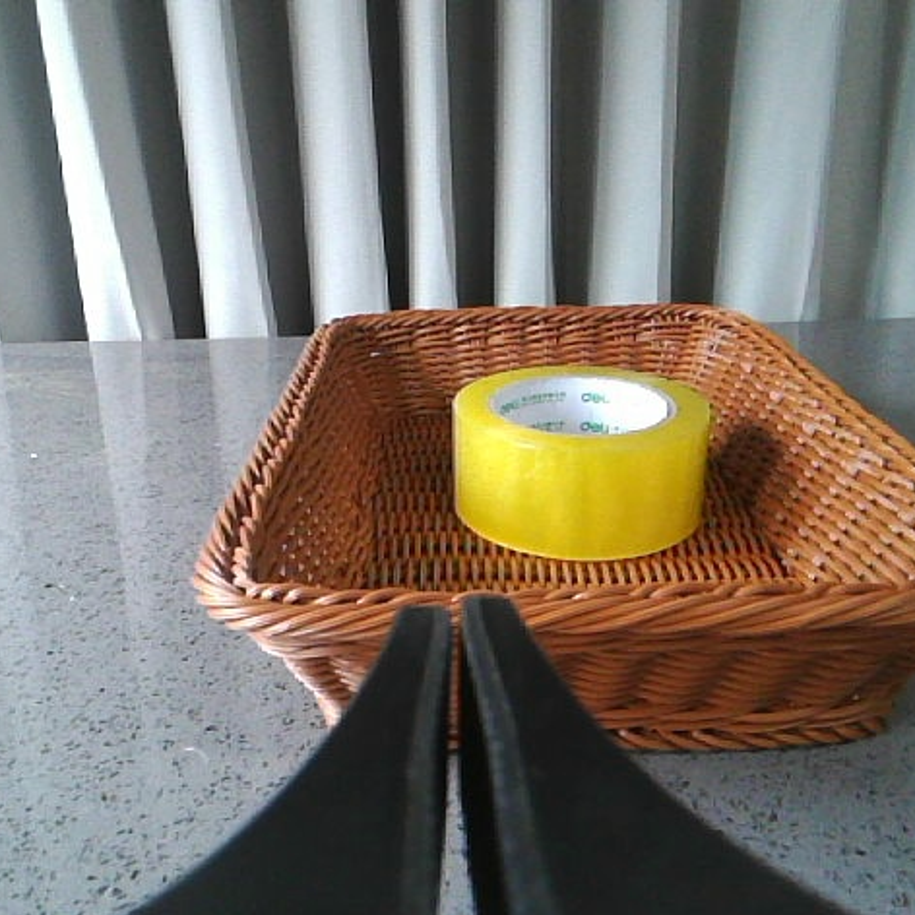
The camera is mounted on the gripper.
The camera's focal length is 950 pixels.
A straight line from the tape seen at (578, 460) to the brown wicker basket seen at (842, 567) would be 4 inches long.
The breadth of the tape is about 4 inches.
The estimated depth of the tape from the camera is 15 inches.
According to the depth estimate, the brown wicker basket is 14 inches from the camera.
